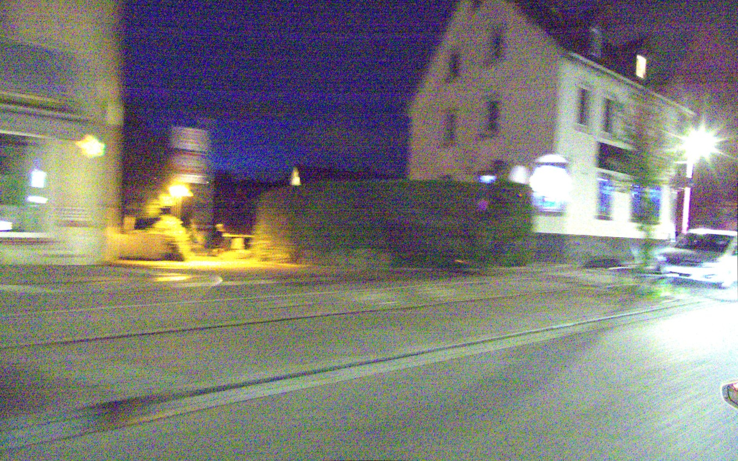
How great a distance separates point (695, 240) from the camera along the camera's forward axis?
12743 millimetres

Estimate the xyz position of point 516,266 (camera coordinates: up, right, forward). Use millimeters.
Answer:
(-1048, 4844, 12655)

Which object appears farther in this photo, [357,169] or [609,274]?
[357,169]

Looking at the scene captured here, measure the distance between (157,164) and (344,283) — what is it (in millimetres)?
17482

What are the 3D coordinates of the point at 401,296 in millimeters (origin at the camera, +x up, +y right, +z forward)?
(-1147, 564, 7115)

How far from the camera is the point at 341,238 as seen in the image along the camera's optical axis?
12.8 m

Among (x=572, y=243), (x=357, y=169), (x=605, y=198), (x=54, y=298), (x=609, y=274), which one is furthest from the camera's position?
(x=357, y=169)

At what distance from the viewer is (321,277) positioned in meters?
8.96

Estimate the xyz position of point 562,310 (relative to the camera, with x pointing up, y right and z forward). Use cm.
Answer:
(-135, 345, 682)

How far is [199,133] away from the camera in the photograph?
12.6 metres

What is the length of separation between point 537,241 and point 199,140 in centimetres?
1220

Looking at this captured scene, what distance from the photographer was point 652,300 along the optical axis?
816cm

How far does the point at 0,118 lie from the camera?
852 centimetres

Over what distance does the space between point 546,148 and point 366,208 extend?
721cm

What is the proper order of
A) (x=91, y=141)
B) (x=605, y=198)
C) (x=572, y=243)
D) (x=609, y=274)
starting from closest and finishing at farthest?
(x=91, y=141) < (x=609, y=274) < (x=572, y=243) < (x=605, y=198)

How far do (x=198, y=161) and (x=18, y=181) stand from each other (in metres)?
3.99

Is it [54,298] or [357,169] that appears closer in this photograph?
[54,298]

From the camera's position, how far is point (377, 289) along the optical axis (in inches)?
302

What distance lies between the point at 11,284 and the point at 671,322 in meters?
11.2

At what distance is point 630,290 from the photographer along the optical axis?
9031 mm

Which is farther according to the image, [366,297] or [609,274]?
[609,274]

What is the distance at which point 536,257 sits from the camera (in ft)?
47.8

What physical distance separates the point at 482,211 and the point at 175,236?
15.9 metres
